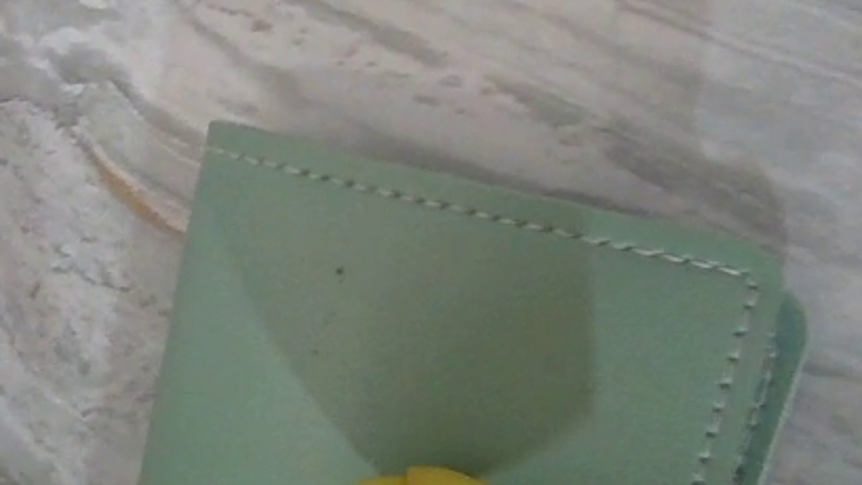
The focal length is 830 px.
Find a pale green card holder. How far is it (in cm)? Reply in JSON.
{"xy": [382, 317], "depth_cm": 9.8}
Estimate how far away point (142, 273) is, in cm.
13.0
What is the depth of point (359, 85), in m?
0.116
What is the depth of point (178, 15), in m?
0.125
